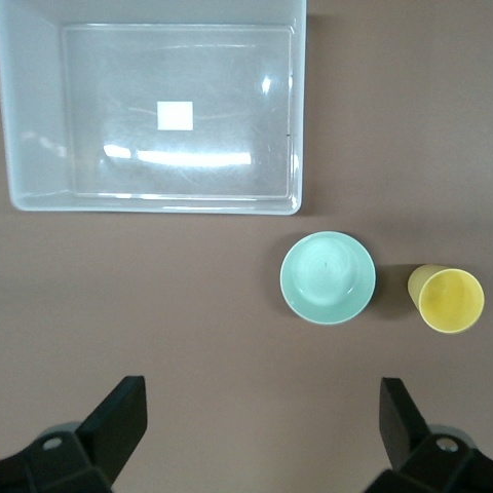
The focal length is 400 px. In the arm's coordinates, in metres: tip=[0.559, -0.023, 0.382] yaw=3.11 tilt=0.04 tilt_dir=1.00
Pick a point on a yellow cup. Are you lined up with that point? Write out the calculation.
Yellow cup: pixel (447, 295)
Where the gripper would land: (286, 263)
Offset right in the image ≈ 0.211 m
Offset up in the image ≈ -0.042 m
Image right, in the arm's axes = (cos(yaw), sin(yaw)) = (cos(3.11), sin(3.11)) = (-1.000, 0.032)
Image up, in the arm's axes = (-sin(yaw), cos(yaw)) = (-0.032, -1.000)
Move = offset right × image right + offset up × image up = 0.211 × (-1.000, 0.032) + (-0.042) × (-0.032, -1.000) = (-0.210, 0.049) m
Goal = tip + move = (0.559, -0.023) + (-0.210, 0.049) = (0.349, 0.026) m
Length of the move = √((-0.210)² + 0.049²) = 0.216 m
Lined up (within 0.02 m)? 0.216 ≥ 0.02, so no
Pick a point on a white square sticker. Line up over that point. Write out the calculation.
White square sticker: pixel (174, 113)
Where the gripper would land: (286, 263)
Offset right in the image ≈ -0.142 m
Offset up in the image ≈ 0.199 m
Image right, in the arm's axes = (cos(yaw), sin(yaw)) = (cos(3.11), sin(3.11)) = (-1.000, 0.032)
Image up, in the arm's axes = (-sin(yaw), cos(yaw)) = (-0.032, -1.000)
Move = offset right × image right + offset up × image up = -0.142 × (-1.000, 0.032) + 0.199 × (-0.032, -1.000) = (0.136, -0.204) m
Goal = tip + move = (0.559, -0.023) + (0.136, -0.204) = (0.695, -0.227) m
Length of the move = √(0.136² + (-0.204)²) = 0.245 m
Lined up already (within 0.02 m)? 0.245 ≥ 0.02, so no
